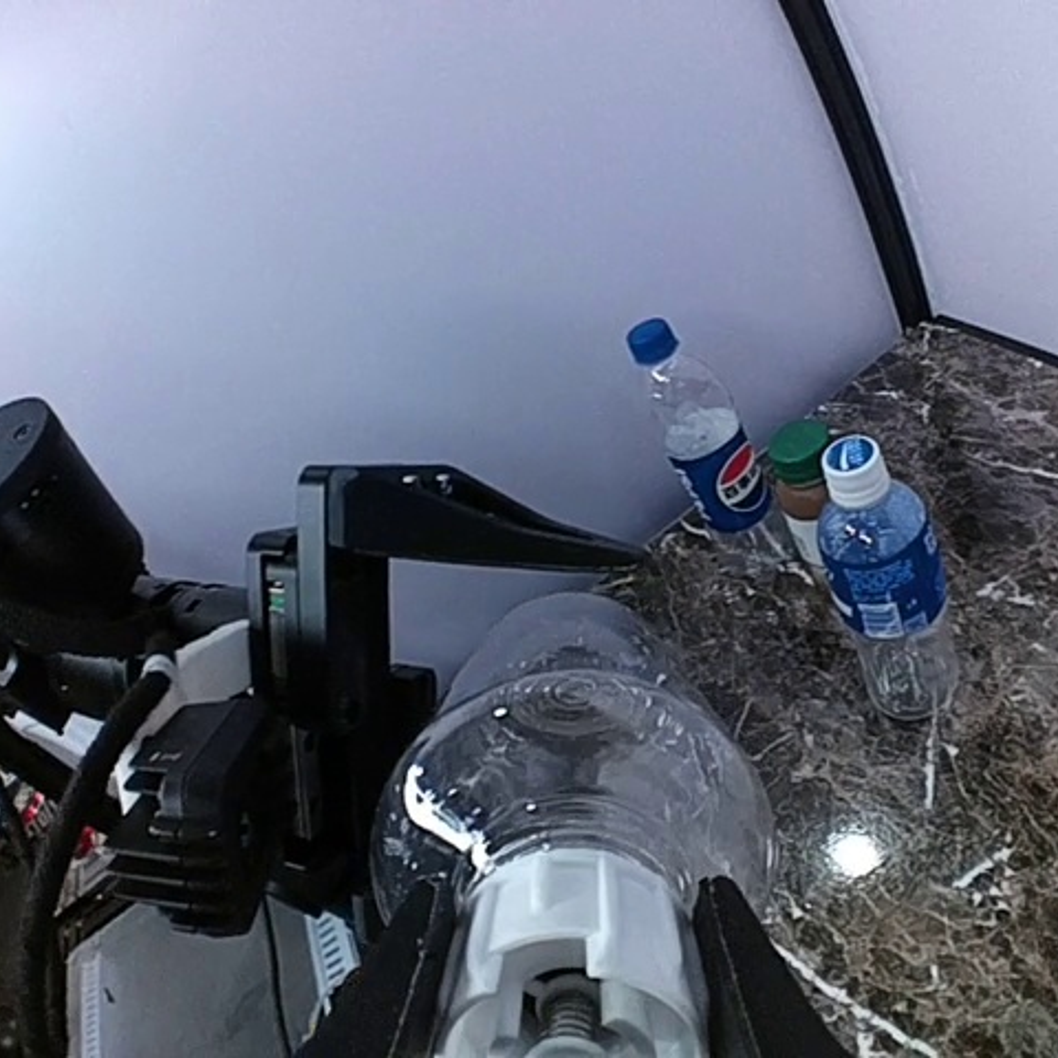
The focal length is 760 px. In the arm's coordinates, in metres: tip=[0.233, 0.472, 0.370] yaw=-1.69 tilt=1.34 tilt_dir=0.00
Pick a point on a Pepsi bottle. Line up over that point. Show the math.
Pepsi bottle: at (704, 457)
Spot straight below the gripper: (575, 914)
Offset right in the picture ≈ -0.012 m, after correcting for the viewing angle (in raw pixels, the point is right of the landing spot)
Offset up in the picture ≈ 0.392 m
Picture right, in the arm's axes = (cos(yaw), sin(yaw)) = (cos(-1.69), sin(-1.69)) = (-0.119, -0.993)
Picture up, in the arm's axes = (-sin(yaw), cos(yaw)) = (0.993, -0.119)
Move = offset right × picture right + offset up × picture up = -0.012 × (-0.119, -0.993) + 0.392 × (0.993, -0.119) = (0.391, -0.035) m
Target = tip + move = (0.233, 0.472) + (0.391, -0.035) = (0.624, 0.437) m
Distance to move = √(0.391² + (-0.035)²) = 0.393 m
Already lined up (within 0.02 m)? 0.393 ≥ 0.02, so no
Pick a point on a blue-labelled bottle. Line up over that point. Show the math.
Blue-labelled bottle: at (891, 578)
Spot straight below the gripper: (575, 914)
Offset right in the picture ≈ 0.072 m
Offset up in the picture ≈ 0.223 m
Picture right, in the arm's axes = (cos(yaw), sin(yaw)) = (cos(-1.69), sin(-1.69)) = (-0.119, -0.993)
Picture up, in the arm's axes = (-sin(yaw), cos(yaw)) = (0.993, -0.119)
Move = offset right × picture right + offset up × picture up = 0.072 × (-0.119, -0.993) + 0.223 × (0.993, -0.119) = (0.213, -0.098) m
Target = tip + move = (0.233, 0.472) + (0.213, -0.098) = (0.446, 0.374) m
Distance to move = √(0.213² + (-0.098)²) = 0.234 m
Already lined up (within 0.02 m)? 0.234 ≥ 0.02, so no
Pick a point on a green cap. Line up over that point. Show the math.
Green cap: at (799, 450)
Spot straight below the gripper: (575, 914)
Offset right in the picture ≈ 0.050 m
Offset up in the picture ≈ 0.319 m
Picture right, in the arm's axes = (cos(yaw), sin(yaw)) = (cos(-1.69), sin(-1.69)) = (-0.119, -0.993)
Picture up, in the arm's axes = (-sin(yaw), cos(yaw)) = (0.993, -0.119)
Move = offset right × picture right + offset up × picture up = 0.050 × (-0.119, -0.993) + 0.319 × (0.993, -0.119) = (0.311, -0.088) m
Target = tip + move = (0.233, 0.472) + (0.311, -0.088) = (0.544, 0.384) m
Distance to move = √(0.311² + (-0.088)²) = 0.323 m
Already lined up (within 0.02 m)? 0.323 ≥ 0.02, so no
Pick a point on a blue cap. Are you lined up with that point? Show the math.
Blue cap: at (651, 340)
Spot straight below the gripper: (575, 914)
Offset right in the picture ≈ -0.009 m, after correcting for the viewing angle (in raw pixels, the point is right of the landing spot)
Offset up in the picture ≈ 0.407 m
Picture right, in the arm's axes = (cos(yaw), sin(yaw)) = (cos(-1.69), sin(-1.69)) = (-0.119, -0.993)
Picture up, in the arm's axes = (-sin(yaw), cos(yaw)) = (0.993, -0.119)
Move = offset right × picture right + offset up × picture up = -0.009 × (-0.119, -0.993) + 0.407 × (0.993, -0.119) = (0.405, -0.039) m
Target = tip + move = (0.233, 0.472) + (0.405, -0.039) = (0.638, 0.433) m
Distance to move = √(0.405² + (-0.039)²) = 0.407 m
Lined up (within 0.02 m)? 0.407 ≥ 0.02, so no
